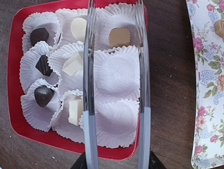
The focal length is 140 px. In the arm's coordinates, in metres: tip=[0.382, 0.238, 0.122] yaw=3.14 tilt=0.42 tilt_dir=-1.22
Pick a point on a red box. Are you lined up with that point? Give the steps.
Red box: pixel (14, 65)
Spot straight below the gripper: (129, 118)
Error right in the image ≈ -0.161 m
Error up in the image ≈ 0.080 m
Image right, in the arm's axes = (cos(yaw), sin(yaw)) = (cos(3.14), sin(3.14)) = (-1.000, 0.002)
Image up, in the arm's axes = (-sin(yaw), cos(yaw)) = (-0.002, -1.000)
Move = error right * image right + error up * image up = -0.161 * (-1.000, 0.002) + 0.080 * (-0.002, -1.000) = (0.161, -0.080) m
New position = tip + move = (0.382, 0.238) + (0.161, -0.080) = (0.543, 0.158) m
Length of the move = sqrt(0.161^2 + (-0.080)^2) = 0.180 m
Lined up (within 0.02 m)? 0.180 >= 0.02, so no
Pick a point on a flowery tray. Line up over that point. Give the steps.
Flowery tray: pixel (214, 107)
Spot straight below the gripper: (129, 118)
Error right in the image ≈ 0.130 m
Error up in the image ≈ 0.010 m
Image right, in the arm's axes = (cos(yaw), sin(yaw)) = (cos(3.14), sin(3.14)) = (-1.000, 0.002)
Image up, in the arm's axes = (-sin(yaw), cos(yaw)) = (-0.002, -1.000)
Move = error right * image right + error up * image up = 0.130 * (-1.000, 0.002) + 0.010 * (-0.002, -1.000) = (-0.130, -0.010) m
New position = tip + move = (0.382, 0.238) + (-0.130, -0.010) = (0.252, 0.228) m
Length of the move = sqrt((-0.130)^2 + (-0.010)^2) = 0.130 m
Lined up before the move (within 0.02 m)? 0.130 >= 0.02, so no
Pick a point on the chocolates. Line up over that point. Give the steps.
Chocolates: pixel (43, 96)
Spot straight below the gripper: (129, 118)
Error right in the image ≈ -0.125 m
Error up in the image ≈ 0.032 m
Image right, in the arm's axes = (cos(yaw), sin(yaw)) = (cos(3.14), sin(3.14)) = (-1.000, 0.002)
Image up, in the arm's axes = (-sin(yaw), cos(yaw)) = (-0.002, -1.000)
Move = error right * image right + error up * image up = -0.125 * (-1.000, 0.002) + 0.032 * (-0.002, -1.000) = (0.125, -0.032) m
New position = tip + move = (0.382, 0.238) + (0.125, -0.032) = (0.507, 0.206) m
Length of the move = sqrt(0.125^2 + (-0.032)^2) = 0.129 m
Lined up before the move (within 0.02 m)? 0.129 >= 0.02, so no
